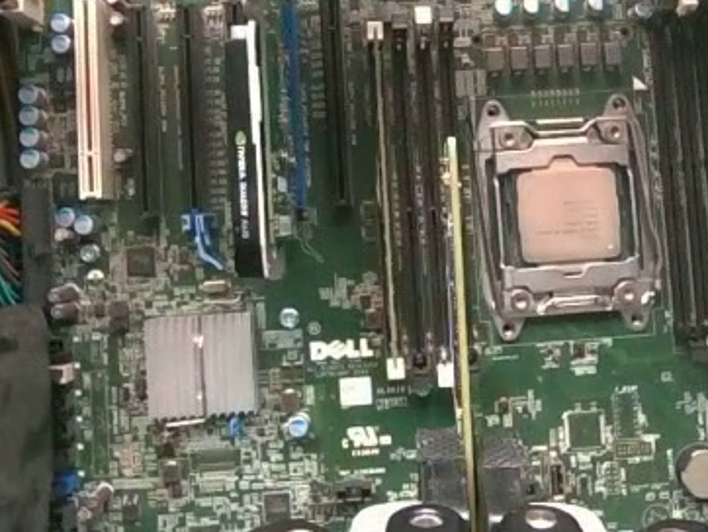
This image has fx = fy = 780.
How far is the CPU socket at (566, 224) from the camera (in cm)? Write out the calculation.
Actual span ≈ 8.4 cm
Opposite edges: (557, 118), (575, 313)
Apparent span = √((575 − 557)² + (313 − 118)²) = 196 px
Depth = focal length × actual span ÷ apparent span = 780 × 8.4 ÷ 196 = 33.4 cm
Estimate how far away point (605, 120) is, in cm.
33.7
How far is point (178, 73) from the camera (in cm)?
32.9
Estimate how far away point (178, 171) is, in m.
0.331
